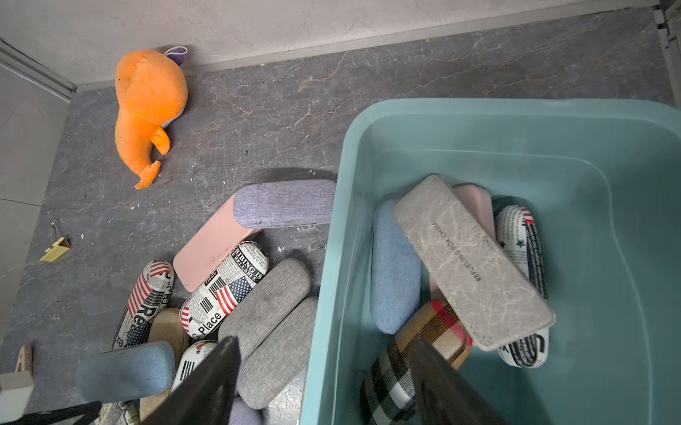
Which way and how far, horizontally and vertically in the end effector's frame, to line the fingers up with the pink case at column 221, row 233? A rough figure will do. Left 17 cm / down 11 cm.
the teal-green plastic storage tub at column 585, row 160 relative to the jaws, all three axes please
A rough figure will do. Right 21 cm / up 4 cm / forward 13 cm.
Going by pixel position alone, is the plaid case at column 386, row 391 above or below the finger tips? Below.
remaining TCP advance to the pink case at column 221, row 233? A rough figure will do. 26 cm.
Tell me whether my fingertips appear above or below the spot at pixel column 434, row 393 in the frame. Above.
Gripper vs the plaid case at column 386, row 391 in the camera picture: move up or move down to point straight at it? Down.
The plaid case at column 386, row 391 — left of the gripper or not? No.
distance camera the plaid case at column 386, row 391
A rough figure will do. 24 cm.
